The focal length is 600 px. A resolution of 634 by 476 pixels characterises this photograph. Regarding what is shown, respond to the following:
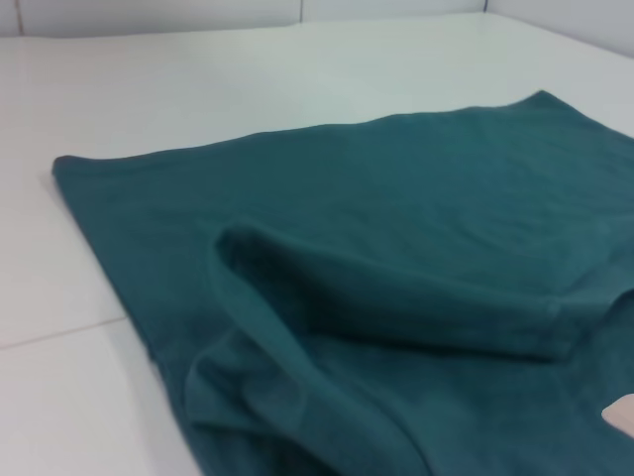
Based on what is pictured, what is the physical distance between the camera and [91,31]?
2.573ft

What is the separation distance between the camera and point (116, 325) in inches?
12.67

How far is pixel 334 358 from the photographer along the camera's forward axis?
0.307 m

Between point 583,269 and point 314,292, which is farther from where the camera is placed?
point 583,269

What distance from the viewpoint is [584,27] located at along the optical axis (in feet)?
3.102

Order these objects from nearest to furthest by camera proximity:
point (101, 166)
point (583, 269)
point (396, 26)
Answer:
point (583, 269)
point (101, 166)
point (396, 26)

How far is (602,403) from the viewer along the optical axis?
0.976 ft

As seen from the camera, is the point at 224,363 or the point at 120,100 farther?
the point at 120,100

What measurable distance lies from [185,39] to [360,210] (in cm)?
48.4

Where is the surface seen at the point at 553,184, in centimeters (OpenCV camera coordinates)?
(20.0, -4.7, 50.1)

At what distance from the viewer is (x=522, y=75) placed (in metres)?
0.769

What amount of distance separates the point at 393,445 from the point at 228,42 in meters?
0.667

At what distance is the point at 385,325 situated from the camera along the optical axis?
303 millimetres

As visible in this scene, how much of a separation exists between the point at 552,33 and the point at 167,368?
90.7cm

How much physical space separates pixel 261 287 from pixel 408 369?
0.085 metres

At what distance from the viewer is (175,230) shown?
400mm

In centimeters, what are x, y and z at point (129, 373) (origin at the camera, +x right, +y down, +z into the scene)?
(-8.8, 6.4, 29.4)

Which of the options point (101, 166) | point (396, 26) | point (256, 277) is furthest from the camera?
point (396, 26)

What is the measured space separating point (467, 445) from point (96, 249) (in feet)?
0.799

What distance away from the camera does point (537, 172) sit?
1.705 ft

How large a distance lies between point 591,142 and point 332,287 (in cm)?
40.2

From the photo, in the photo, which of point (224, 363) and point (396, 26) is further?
point (396, 26)

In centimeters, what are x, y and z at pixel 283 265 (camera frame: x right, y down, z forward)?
(-1.3, 1.1, 29.3)
